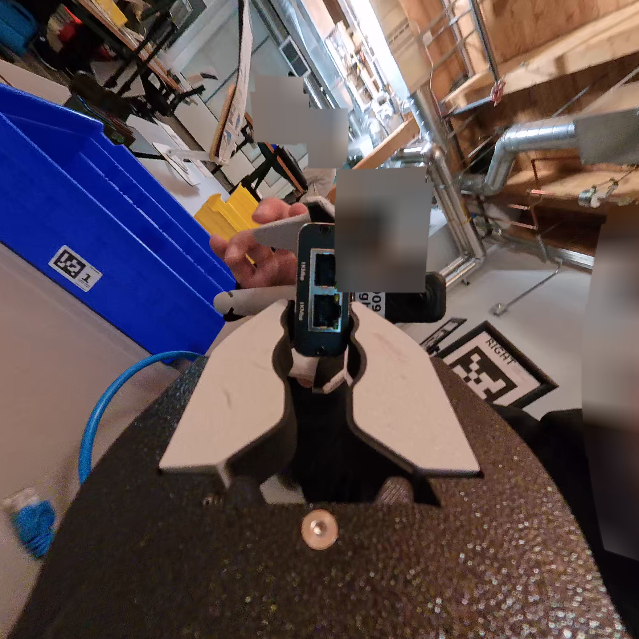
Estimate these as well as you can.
farther of pixel (x=592, y=28) and pixel (x=364, y=147)	pixel (x=364, y=147)
camera depth of pixel (x=526, y=184) (metres)	3.44
depth to pixel (x=455, y=73) (metres)	3.56
pixel (x=544, y=111) observed depth (metres)	2.96
depth order pixel (x=175, y=203) vs pixel (x=573, y=208) - farther	pixel (x=573, y=208)
pixel (x=526, y=184) to pixel (x=592, y=28) straight line (metres)	1.49
Distance (pixel (x=364, y=147), pixel (x=175, y=203)) (metres)	5.37
real distance pixel (x=573, y=208) to pixel (x=455, y=73) (metres)	2.19
